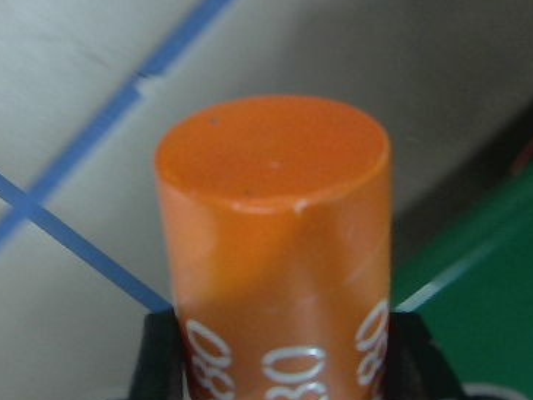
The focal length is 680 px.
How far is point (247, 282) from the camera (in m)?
0.116
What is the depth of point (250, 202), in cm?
11.1
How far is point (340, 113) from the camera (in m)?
0.136
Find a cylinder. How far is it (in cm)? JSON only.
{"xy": [275, 181], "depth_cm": 11.5}
